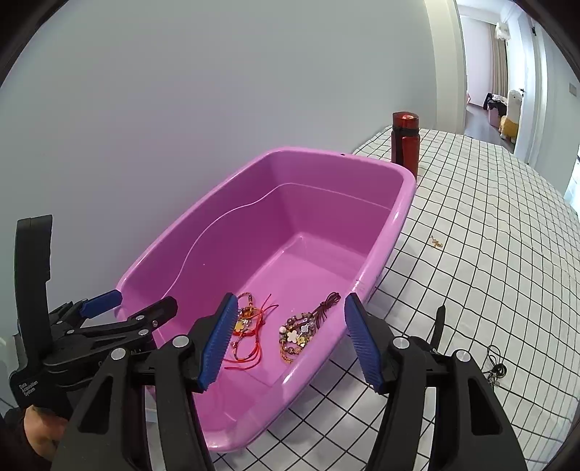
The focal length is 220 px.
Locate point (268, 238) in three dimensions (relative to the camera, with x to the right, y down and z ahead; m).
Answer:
(-0.041, -0.017, 0.410)

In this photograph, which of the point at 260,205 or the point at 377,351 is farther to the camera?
the point at 260,205

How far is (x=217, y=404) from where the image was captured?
265mm

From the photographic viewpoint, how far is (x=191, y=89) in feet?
0.849

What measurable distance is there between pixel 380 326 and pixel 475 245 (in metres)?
0.419

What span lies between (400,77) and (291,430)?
3.986ft

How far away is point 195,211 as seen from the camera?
11.19 inches

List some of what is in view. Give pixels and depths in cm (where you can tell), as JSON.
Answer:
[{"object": "red bottle", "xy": [405, 141], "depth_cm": 41.2}, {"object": "pink plastic tub", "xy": [326, 156], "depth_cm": 30.3}, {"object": "yellow flower", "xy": [240, 326]}, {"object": "brown cord", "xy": [301, 332]}, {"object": "checked cloth", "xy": [471, 216], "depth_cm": 38.5}, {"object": "pendant", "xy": [496, 367]}]

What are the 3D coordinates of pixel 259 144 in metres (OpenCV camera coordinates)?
(-0.062, -0.204, 0.404)

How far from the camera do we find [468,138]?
2.026 ft

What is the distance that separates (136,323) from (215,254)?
0.221 m

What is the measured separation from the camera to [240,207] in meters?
0.341

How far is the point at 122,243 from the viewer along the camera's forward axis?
284mm

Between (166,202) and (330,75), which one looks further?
(330,75)

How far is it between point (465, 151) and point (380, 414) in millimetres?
833

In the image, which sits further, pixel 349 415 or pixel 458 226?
pixel 458 226

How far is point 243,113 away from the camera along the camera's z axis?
34.7cm

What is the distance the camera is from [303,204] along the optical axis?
15.59 inches
